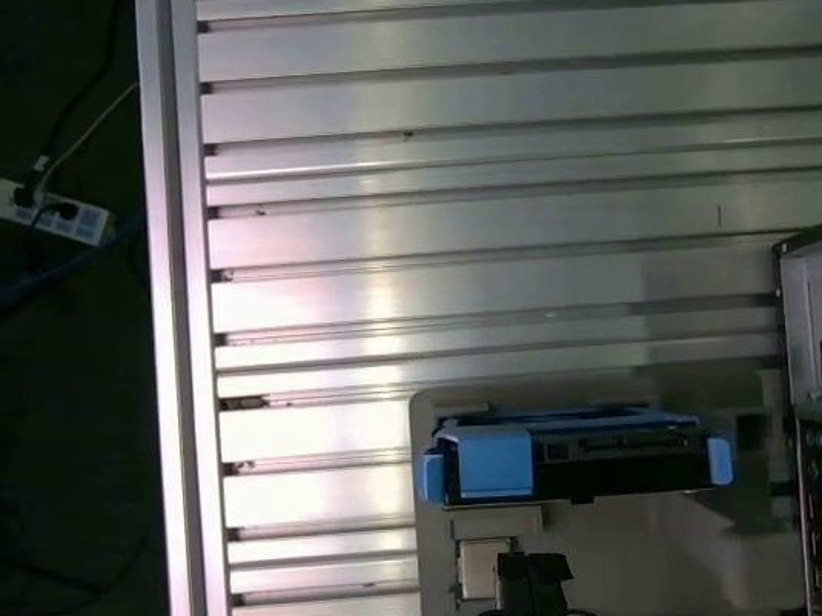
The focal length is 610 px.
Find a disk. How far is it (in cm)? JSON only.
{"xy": [578, 453], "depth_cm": 22.3}
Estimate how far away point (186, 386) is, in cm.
37.6
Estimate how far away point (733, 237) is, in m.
0.387
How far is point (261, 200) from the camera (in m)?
0.383
